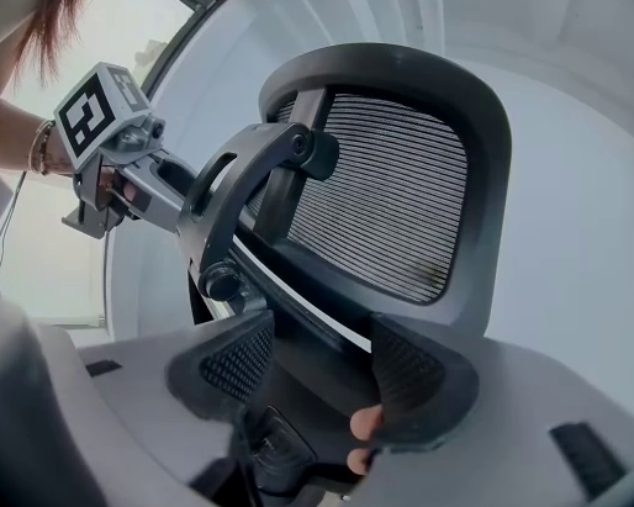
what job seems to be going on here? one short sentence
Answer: Someone seems to be handling or fitting a chair headrest using hand-held grippers.
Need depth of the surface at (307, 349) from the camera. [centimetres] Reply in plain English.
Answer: Its depth is about 10.0 centimeters.
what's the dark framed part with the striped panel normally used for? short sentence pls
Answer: It supports the head or neck of someone sitting in a chair.
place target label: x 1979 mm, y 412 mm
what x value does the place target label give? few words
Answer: 1979 mm
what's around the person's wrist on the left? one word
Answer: Bracelet
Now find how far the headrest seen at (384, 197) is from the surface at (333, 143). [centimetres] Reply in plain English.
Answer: Around 4.9 centimeters.
